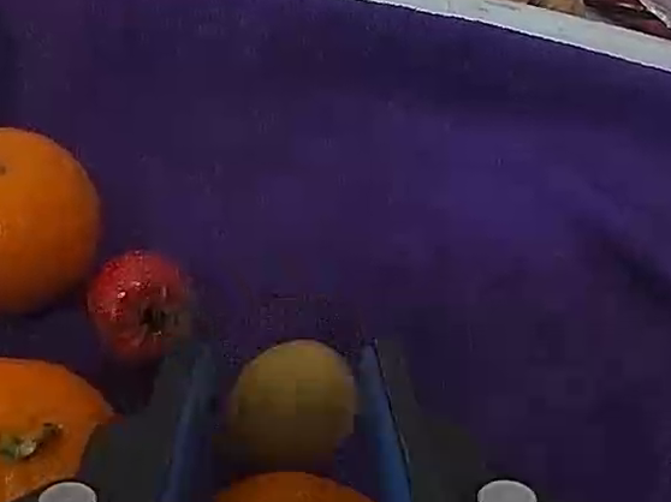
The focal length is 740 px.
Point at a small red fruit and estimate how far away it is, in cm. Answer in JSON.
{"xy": [138, 294], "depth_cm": 14.3}
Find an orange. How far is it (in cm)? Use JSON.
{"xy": [5, 213], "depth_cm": 13.8}
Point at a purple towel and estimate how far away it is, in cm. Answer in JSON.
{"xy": [539, 213], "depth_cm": 21.7}
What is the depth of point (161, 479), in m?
0.082
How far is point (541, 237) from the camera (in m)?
0.210
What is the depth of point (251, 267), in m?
0.179
